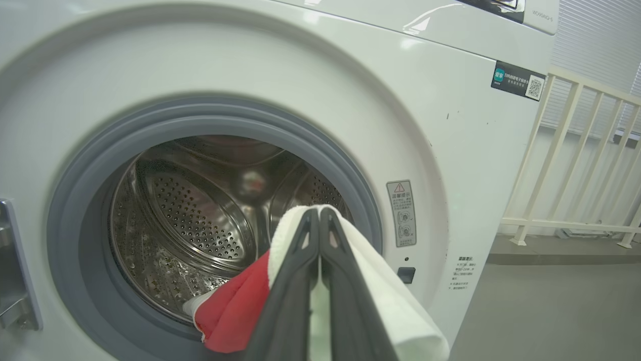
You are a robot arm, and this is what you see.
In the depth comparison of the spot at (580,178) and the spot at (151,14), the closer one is the spot at (151,14).
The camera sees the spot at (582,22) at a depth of 46 inches.
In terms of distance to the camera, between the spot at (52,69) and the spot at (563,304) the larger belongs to the spot at (563,304).
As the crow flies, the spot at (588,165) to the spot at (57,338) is 83 inches.
